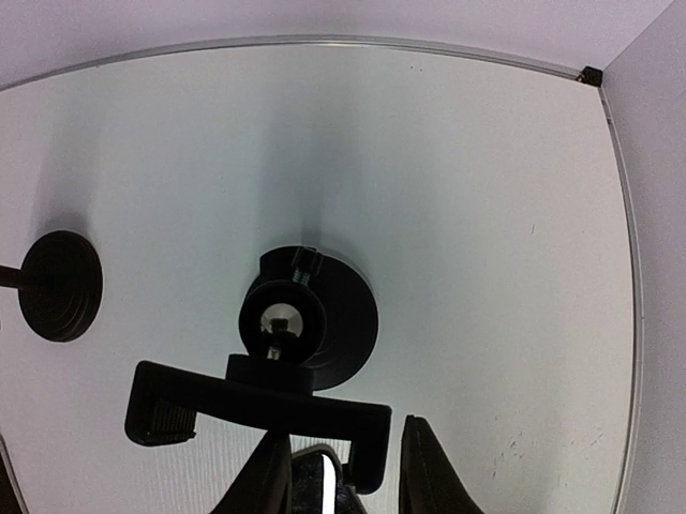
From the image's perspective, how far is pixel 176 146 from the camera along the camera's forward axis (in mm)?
329

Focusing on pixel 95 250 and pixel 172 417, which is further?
pixel 95 250

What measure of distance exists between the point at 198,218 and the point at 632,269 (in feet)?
1.511

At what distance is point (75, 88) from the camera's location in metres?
0.343

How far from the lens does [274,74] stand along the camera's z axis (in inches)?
13.55

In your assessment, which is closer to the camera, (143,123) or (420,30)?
(143,123)

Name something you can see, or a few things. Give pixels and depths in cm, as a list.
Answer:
- clamp [257, 402]: 8.7 cm

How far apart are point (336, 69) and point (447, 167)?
0.153 m

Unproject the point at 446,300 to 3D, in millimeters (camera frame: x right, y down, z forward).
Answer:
(96, 37, 309)

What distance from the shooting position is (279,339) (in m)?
0.105

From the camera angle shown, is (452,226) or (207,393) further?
(452,226)

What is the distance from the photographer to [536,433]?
0.946ft

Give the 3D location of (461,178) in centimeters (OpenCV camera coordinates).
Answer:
(11.8, -7.5, 32.8)

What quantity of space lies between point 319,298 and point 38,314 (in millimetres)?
288

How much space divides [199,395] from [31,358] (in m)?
0.359

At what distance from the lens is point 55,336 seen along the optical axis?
286 millimetres

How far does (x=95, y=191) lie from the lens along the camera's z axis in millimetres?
321

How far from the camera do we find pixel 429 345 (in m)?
0.302
